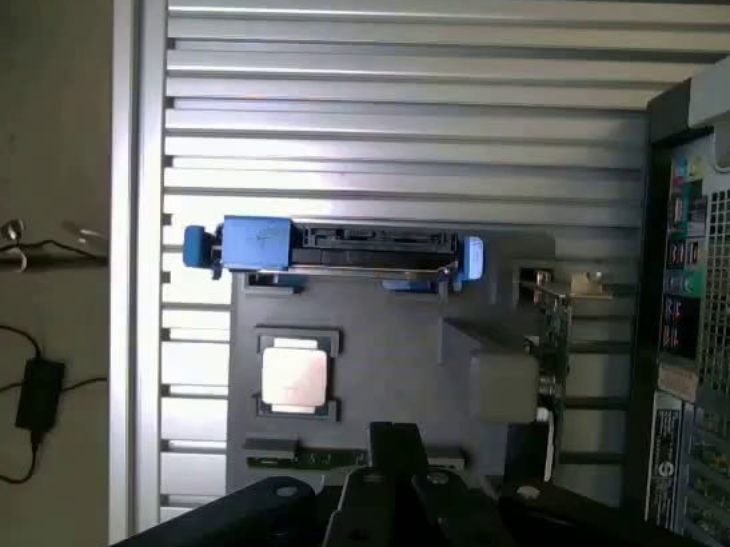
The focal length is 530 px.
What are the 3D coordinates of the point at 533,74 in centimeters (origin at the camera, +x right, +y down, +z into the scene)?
(11.5, -13.6, 36.3)

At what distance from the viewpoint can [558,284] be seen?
0.276m

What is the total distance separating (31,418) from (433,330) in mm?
1229

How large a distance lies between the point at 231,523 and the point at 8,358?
139.9 cm

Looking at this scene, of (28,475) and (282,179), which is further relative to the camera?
(28,475)

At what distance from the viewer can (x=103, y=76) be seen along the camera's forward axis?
1.223 metres

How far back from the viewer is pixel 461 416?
1.162ft

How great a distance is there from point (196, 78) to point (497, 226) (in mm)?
231

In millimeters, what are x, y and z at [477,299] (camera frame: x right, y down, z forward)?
(75, 18, 354)

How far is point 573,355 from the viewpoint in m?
0.366

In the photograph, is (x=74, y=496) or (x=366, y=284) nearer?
(x=366, y=284)

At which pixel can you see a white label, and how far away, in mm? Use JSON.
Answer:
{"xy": [667, 459], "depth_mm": 344}

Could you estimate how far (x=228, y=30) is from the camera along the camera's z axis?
36.3 cm

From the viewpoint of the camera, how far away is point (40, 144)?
1.229 metres

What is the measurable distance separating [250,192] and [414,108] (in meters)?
0.127

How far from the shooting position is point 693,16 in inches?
14.32

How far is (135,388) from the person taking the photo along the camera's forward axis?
368 millimetres

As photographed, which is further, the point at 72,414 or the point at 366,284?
the point at 72,414
